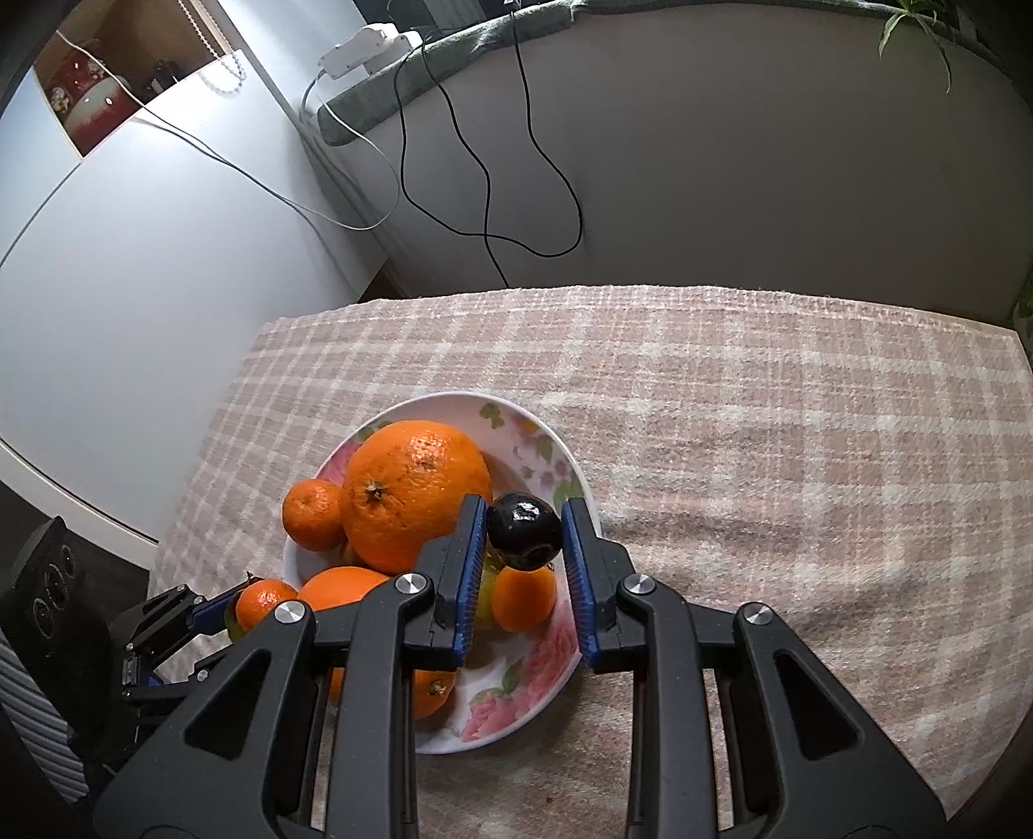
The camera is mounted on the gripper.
What width must the gripper clear to close on the dark plum seen at x=523, y=531 in inches? Format: JSON

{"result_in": 0.8}

dist the small orange fruit seen at x=523, y=597 to the dark plum seen at x=523, y=531 in inches? Format: JSON

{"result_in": 1.5}

Please report the distance between the lens and the dark plum seen at x=523, y=531. (in inches) Format: JSON

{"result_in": 4.5}

Give the depth of the small orange fruit seen at x=523, y=597 relative to the camera. (in inches) Format: JSON

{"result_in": 5.2}

